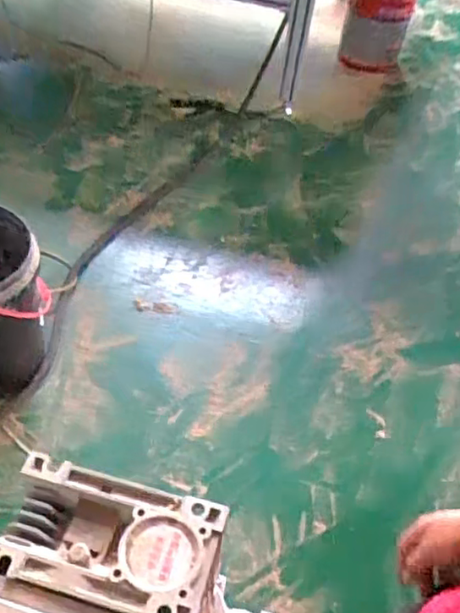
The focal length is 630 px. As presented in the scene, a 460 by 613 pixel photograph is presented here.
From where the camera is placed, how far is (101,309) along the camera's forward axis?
2.003m

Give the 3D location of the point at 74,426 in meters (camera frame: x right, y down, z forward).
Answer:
(-0.415, 0.320, 1.654)

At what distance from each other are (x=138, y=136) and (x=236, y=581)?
6.657 feet

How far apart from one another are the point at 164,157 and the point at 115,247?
0.722m

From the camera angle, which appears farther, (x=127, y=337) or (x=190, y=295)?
(x=190, y=295)

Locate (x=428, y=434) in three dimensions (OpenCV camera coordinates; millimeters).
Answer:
(552, 357, 1761)

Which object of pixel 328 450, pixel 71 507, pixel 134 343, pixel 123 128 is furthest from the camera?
pixel 123 128

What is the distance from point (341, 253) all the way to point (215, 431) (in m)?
0.984

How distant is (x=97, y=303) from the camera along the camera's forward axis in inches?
79.59

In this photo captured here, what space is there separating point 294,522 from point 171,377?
0.570 meters

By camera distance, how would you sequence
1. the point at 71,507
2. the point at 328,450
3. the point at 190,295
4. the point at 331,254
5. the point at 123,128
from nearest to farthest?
the point at 71,507, the point at 328,450, the point at 190,295, the point at 331,254, the point at 123,128

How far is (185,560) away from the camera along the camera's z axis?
38.7cm

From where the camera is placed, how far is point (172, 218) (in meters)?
2.534

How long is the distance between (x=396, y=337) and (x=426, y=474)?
0.510 meters

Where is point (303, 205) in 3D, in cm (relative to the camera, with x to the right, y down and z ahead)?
(30.7, -42.1, 273.4)

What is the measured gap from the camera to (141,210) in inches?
101.82

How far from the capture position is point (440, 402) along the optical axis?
1.824 metres

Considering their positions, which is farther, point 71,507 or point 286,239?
point 286,239

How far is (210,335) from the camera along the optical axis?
6.665ft

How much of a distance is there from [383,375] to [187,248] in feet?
2.964

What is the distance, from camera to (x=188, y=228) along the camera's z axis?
98.12 inches

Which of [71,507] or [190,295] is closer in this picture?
[71,507]

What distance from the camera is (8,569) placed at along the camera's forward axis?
1.224 feet
